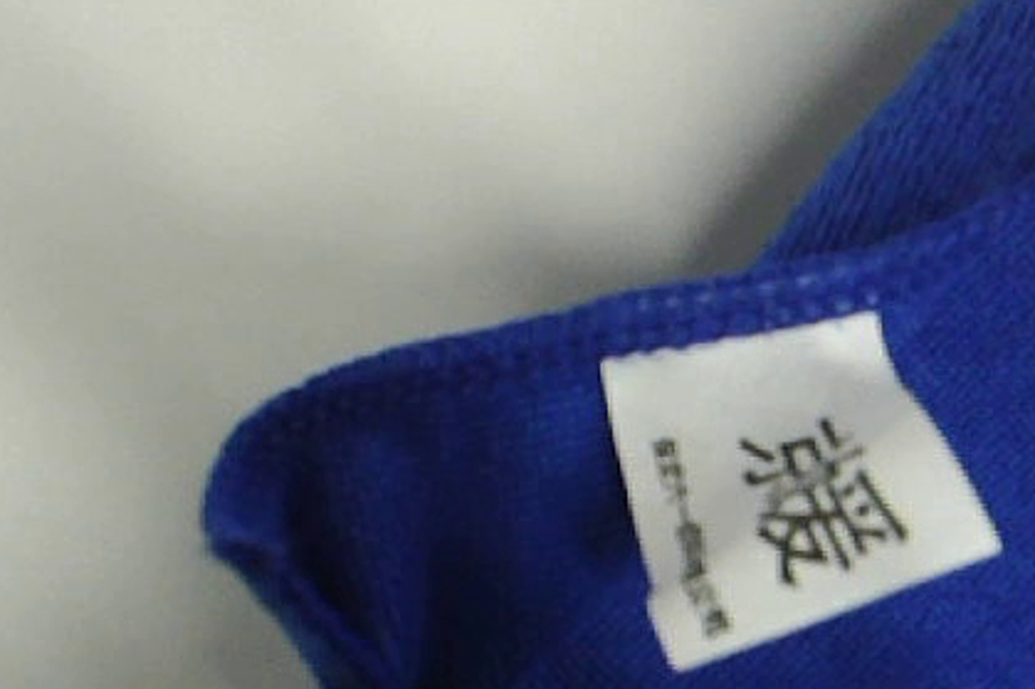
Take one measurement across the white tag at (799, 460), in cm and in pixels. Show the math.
Actual size ≈ 4.0 cm
Edges: (633, 520), (926, 416)
Apparent size = sqrt((926 - 633)^2 + (520 - 416)^2) = 311 px
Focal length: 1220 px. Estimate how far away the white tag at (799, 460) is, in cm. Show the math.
Depth = focal length * actual size / apparent size = 1220 * 4.0 / 311 = 15.7 cm
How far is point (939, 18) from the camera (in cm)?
17.4
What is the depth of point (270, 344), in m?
0.164
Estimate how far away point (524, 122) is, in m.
0.169
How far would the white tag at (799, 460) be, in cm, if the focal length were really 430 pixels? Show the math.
Depth = focal length * actual size / apparent size = 430 * 4.0 / 311 = 5.5 cm
